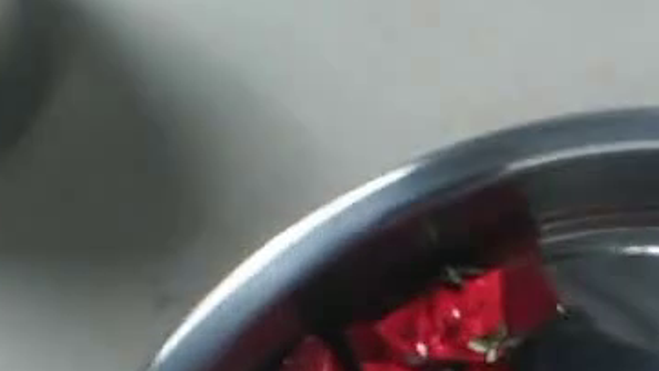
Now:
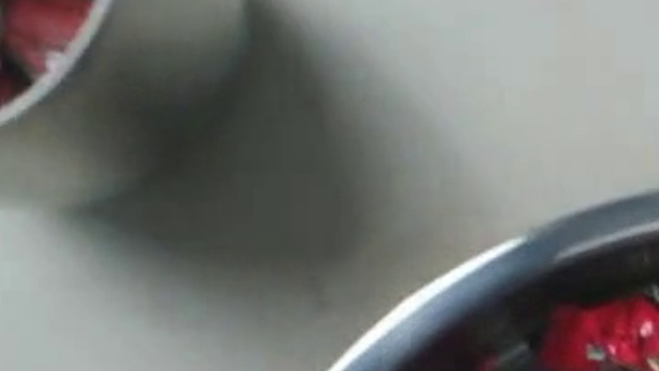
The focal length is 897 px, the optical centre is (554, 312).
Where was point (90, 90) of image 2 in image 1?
out of view
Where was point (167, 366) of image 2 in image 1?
out of view
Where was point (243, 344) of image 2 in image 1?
[83, 361]
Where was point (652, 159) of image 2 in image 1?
[488, 115]
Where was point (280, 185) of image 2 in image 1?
[98, 190]
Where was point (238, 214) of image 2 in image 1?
[58, 226]
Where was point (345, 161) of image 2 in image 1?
[164, 157]
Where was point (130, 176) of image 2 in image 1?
out of view
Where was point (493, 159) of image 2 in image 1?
[320, 135]
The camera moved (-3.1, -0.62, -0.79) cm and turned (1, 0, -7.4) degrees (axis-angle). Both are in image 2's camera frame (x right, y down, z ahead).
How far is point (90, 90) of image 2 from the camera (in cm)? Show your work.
Match in image 1: out of view, so can't triangulate
Depth by eye ≈ 13.0 cm
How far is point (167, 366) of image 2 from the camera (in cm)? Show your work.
Match in image 1: out of view, so can't triangulate
Depth by eye ≈ 19.6 cm
